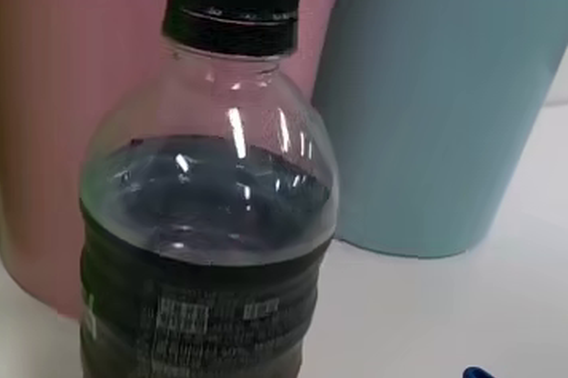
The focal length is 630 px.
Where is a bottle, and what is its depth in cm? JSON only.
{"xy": [211, 217], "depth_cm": 14.4}
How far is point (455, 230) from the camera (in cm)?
38.3
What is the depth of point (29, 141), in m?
0.26
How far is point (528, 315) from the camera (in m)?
0.35
